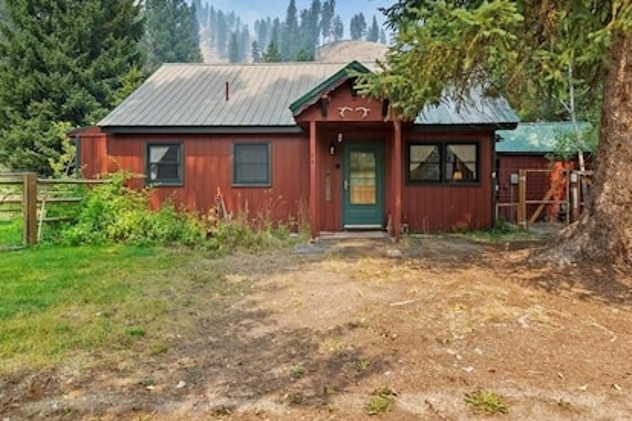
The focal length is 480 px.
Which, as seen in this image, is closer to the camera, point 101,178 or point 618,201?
point 618,201

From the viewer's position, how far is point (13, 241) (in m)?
9.52

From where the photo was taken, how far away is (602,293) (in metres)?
5.14

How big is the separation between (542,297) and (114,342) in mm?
4195

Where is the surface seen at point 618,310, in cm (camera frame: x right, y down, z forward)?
(296, 97, 461)

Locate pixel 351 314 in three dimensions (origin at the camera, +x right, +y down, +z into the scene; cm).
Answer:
(35, 103, 477)

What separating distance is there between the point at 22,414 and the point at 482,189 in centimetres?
976

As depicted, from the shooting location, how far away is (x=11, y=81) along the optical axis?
70.6 ft

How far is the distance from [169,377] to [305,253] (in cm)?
500

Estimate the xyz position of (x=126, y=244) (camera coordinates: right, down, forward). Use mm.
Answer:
(-3635, 633, 9350)

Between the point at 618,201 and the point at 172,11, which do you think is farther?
the point at 172,11

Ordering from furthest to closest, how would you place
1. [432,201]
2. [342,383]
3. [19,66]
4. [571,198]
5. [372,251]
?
1. [19,66]
2. [571,198]
3. [432,201]
4. [372,251]
5. [342,383]

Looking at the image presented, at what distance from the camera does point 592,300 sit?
4.91 meters

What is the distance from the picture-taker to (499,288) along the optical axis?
5.37 m

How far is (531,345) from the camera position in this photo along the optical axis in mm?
3834

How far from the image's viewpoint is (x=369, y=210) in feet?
36.8

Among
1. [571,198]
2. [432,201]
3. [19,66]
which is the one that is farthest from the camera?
[19,66]

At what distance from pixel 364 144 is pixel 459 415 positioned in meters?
8.65

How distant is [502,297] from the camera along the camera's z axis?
16.4 feet

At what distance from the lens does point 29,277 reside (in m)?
6.51

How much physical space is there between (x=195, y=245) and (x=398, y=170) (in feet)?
13.6

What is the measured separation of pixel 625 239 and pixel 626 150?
44.2 inches
